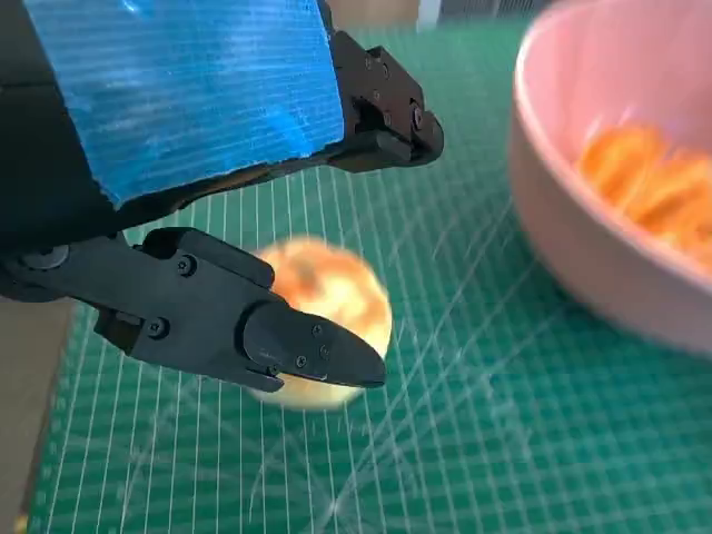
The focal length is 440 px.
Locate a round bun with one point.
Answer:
[328,306]

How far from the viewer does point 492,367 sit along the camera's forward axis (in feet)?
0.715

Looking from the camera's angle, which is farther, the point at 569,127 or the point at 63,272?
the point at 569,127

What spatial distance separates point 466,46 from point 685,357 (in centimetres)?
29.1

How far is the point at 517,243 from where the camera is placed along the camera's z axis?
25.9 cm

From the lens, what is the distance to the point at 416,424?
20.3cm

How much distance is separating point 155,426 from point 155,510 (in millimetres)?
35

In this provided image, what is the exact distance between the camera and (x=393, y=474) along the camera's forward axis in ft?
0.628

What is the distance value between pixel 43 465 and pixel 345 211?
19.7cm

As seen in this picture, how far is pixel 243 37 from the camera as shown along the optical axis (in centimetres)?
6.2

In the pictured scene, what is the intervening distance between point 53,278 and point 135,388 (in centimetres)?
16.7

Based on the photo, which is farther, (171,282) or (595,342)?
(595,342)

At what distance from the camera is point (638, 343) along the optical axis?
0.740ft

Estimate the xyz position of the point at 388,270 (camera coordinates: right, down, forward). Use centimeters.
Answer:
(1.9, 0.1, 24.8)

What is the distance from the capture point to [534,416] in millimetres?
205

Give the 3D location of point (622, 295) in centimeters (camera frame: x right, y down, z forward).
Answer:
(10.3, 1.0, 16.7)

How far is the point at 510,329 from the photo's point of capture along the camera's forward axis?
0.752 feet

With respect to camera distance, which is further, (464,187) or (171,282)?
(464,187)

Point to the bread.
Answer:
[656,189]
